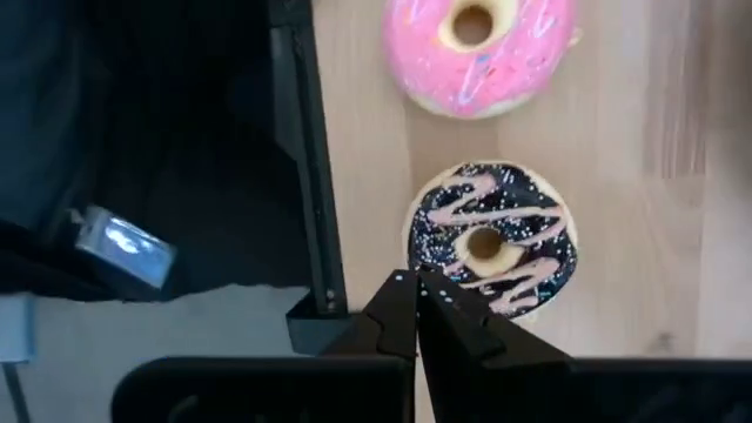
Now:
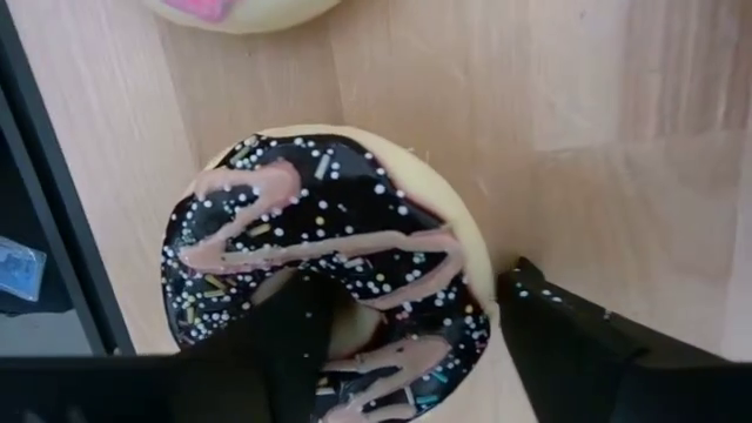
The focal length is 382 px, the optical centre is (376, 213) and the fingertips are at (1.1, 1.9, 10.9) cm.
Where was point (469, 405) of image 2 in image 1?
[554, 326]
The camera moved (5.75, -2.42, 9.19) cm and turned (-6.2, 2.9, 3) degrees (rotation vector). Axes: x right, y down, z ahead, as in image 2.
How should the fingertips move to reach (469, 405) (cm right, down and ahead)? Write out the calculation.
Same point in image 1: (554, 326)
Lens distortion: small
Corrected for the turn = (554, 326) rotated by (6.2, -2.9, -3) degrees = (531, 272)
Shift in y = 272 - 405 = -133 px
Pixels from centre = 272 - 213 = 59 px
Depth = (focal length * move down - pixels from centre * move ahead) / shift = (382 * (-2.42) - 59 * 9.19) / (-133) = (-924.44 - 542.21) / (-133) = -1466.65 / (-133) = 11.0 cm
Right of the camera = (x - centre x) * depth / focal length = (469 - 376) * 11.0 / 382 = 2.7 cm
Down from the camera = (y - centre y) * depth / focal length = (405 - 213) * 11.0 / 382 = 5.5 cm
Offset = (right, down, depth) - fingertips = (2.7, 5.5, 11.0) - (1.1, 1.9, 10.9) = (1.6, 3.6, 0.1) cm
Between the fingers? no
